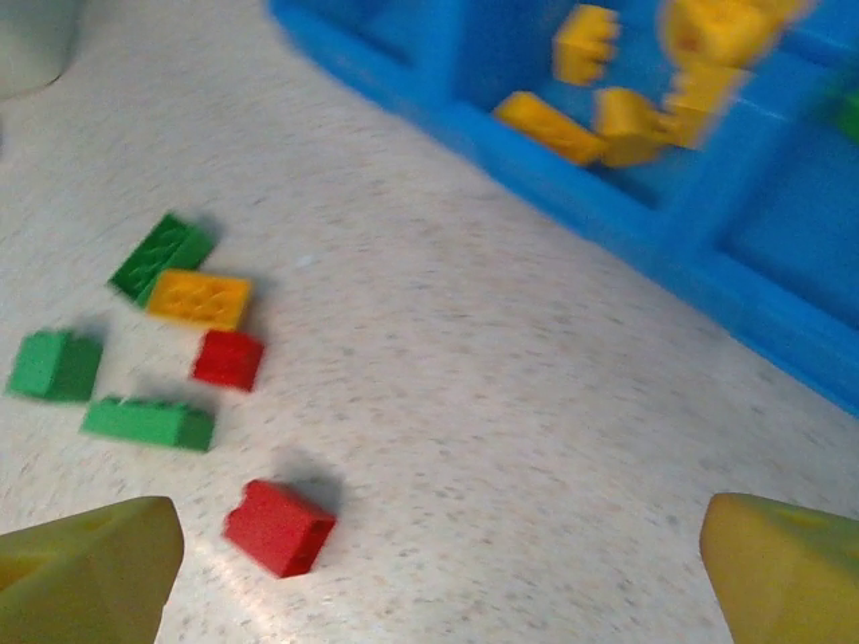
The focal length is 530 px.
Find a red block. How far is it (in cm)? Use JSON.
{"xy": [282, 529], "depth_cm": 24.8}
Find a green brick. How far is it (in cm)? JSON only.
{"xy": [141, 421], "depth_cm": 28.6}
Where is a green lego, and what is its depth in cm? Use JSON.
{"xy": [55, 368], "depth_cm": 31.2}
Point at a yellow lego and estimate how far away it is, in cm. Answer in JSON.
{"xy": [185, 295], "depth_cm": 32.2}
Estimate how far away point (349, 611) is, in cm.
25.8
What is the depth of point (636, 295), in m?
0.284
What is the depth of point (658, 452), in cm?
25.4
